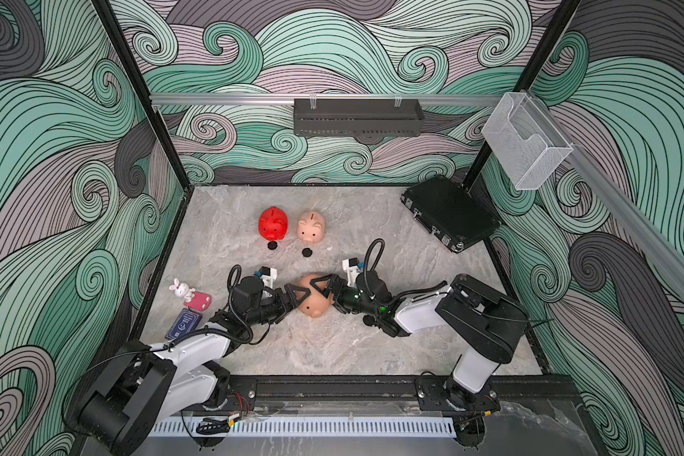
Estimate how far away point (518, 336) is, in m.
0.468
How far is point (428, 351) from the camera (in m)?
0.821
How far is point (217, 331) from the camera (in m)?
0.587
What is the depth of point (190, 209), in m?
1.151
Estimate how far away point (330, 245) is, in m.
1.043
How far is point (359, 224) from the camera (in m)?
1.105
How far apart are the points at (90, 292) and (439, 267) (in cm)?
102.2
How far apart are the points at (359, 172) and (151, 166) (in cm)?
78.8
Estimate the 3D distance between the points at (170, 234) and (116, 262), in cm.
29.8
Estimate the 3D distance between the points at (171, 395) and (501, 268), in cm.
106.1
